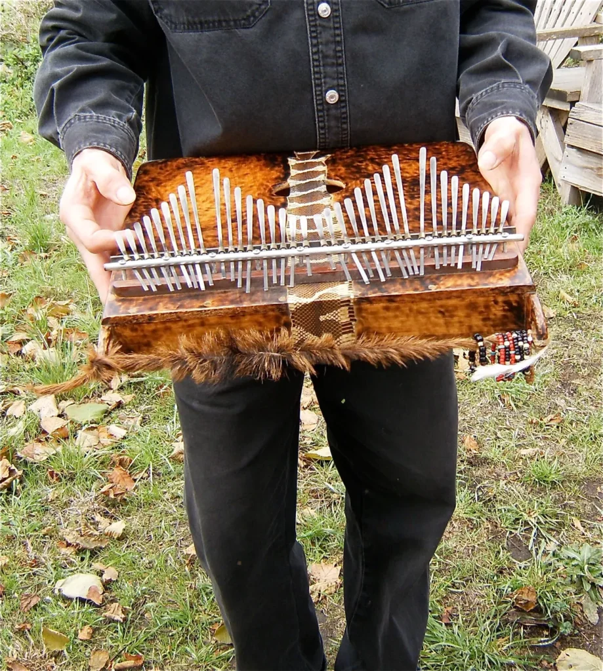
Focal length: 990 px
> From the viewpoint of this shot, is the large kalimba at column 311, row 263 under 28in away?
no
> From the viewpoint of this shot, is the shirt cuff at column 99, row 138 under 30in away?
no
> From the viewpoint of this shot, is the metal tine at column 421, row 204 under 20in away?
no
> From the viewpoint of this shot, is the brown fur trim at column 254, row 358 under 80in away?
yes
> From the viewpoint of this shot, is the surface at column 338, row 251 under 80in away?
yes
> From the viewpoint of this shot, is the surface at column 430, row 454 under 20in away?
no
